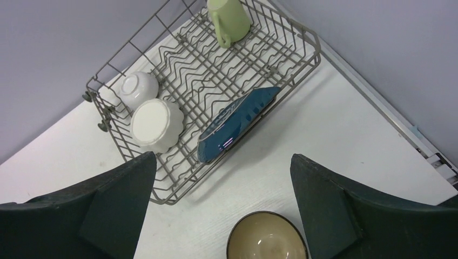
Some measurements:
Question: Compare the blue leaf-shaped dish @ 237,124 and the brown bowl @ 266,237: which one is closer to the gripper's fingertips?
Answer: The blue leaf-shaped dish.

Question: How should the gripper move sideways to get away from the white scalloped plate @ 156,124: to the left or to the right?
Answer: Right.

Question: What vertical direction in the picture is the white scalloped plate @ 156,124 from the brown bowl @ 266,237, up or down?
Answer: Up.

